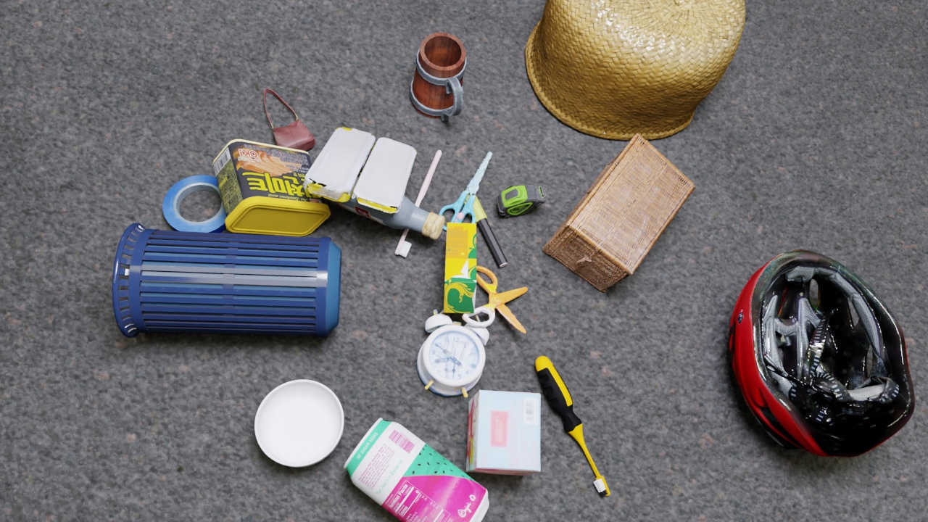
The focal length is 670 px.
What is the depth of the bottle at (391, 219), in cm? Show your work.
Edges: (352, 195), (442, 228)
True size across the line of sight ≈ 13.2 cm
Size in the image = sqrt((442 - 352)^2 + (228 - 195)^2) = 96 px
Distance = focal length * true size / size in the image = 670 * 13.2 / 96 = 92.1 cm
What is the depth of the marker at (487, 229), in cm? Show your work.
Edges: (473, 202), (503, 267)
True size across the line of sight ≈ 10.3 cm
Size in the image = sqrt((503 - 473)^2 + (267 - 202)^2) = 72 px
Distance = focal length * true size / size in the image = 670 * 10.3 / 72 = 95.8 cm
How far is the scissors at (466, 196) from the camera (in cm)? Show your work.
Edges: (491, 152), (439, 215)
True size across the line of sight ≈ 11.8 cm
Size in the image = sqrt((491 - 439)^2 + (215 - 152)^2) = 82 px
Distance = focal length * true size / size in the image = 670 * 11.8 / 82 = 96.4 cm
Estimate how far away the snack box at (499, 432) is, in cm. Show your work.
Edges: (502, 390), (502, 474)
True size across the line of sight ≈ 10.4 cm
Size in the image = 474 - 390 = 84 px
Distance = focal length * true size / size in the image = 670 * 10.4 / 84 = 83.0 cm
